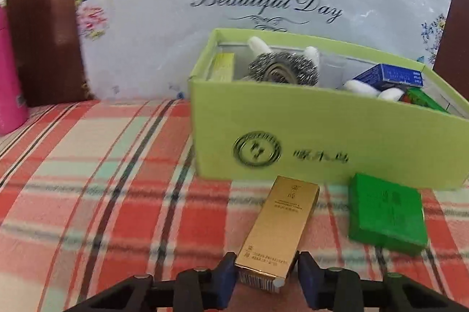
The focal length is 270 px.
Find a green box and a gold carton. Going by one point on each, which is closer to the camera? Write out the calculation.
Green box: at (387, 216), depth ~ 18.4 cm
Gold carton: at (264, 260), depth ~ 13.6 cm
Comparison: 13.6 < 18.4
Closer: gold carton
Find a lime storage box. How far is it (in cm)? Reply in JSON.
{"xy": [252, 130], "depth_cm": 18.2}
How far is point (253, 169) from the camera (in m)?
0.208
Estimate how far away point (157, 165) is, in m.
0.217
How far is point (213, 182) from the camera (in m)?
0.211
